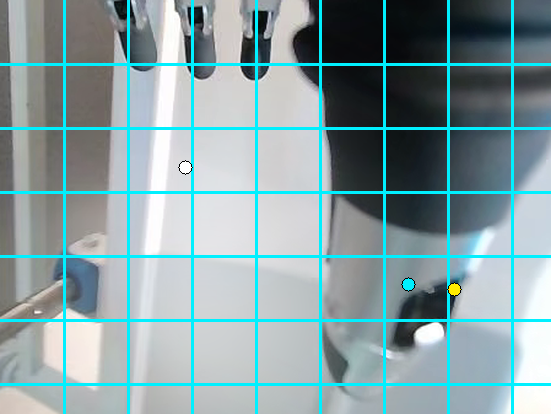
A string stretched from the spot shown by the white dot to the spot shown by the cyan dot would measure 6 in.
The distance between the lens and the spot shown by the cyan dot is 3 in.
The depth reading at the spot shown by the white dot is 8 in.
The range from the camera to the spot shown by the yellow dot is 3 in.
